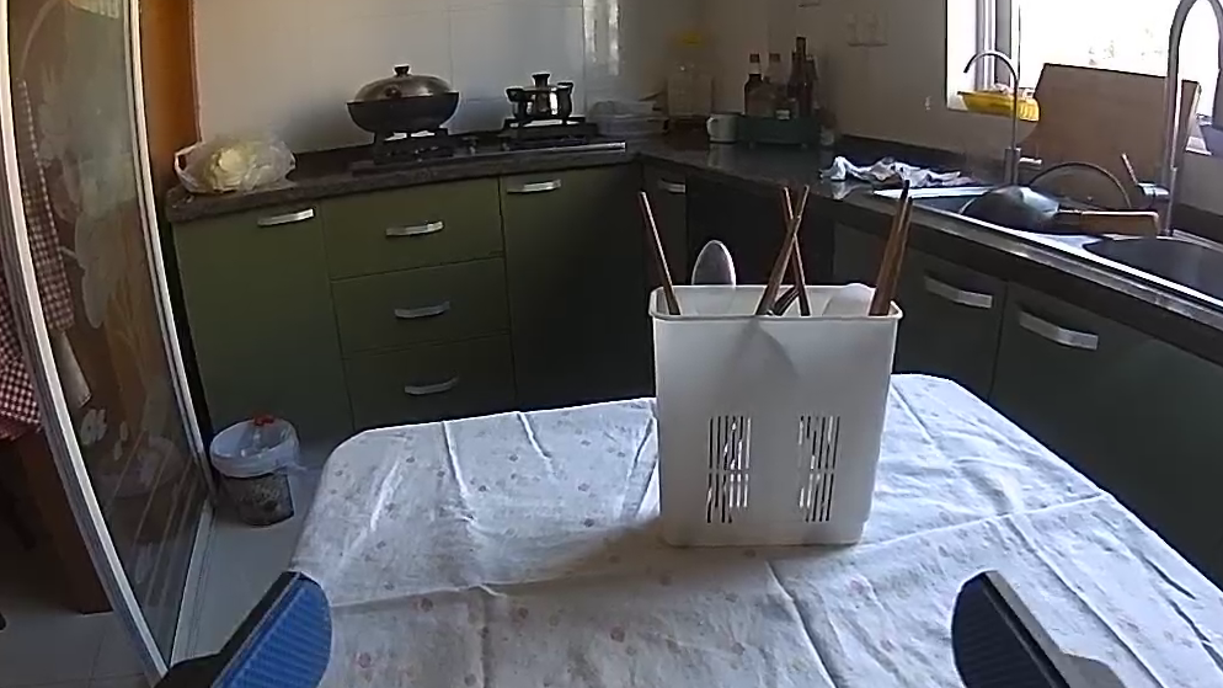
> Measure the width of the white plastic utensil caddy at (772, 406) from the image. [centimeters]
13.5 centimeters
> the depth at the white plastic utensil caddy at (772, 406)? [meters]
0.434 meters
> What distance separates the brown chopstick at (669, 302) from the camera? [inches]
18.1 inches
